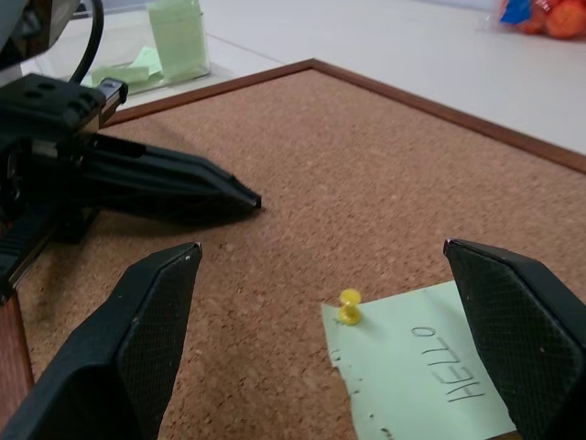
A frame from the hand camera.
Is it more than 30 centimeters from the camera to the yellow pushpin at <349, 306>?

no

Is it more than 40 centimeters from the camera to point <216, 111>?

no

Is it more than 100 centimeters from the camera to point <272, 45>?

no

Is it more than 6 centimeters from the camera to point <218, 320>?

yes

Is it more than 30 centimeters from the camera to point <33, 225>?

no

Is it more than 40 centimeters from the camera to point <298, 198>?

no

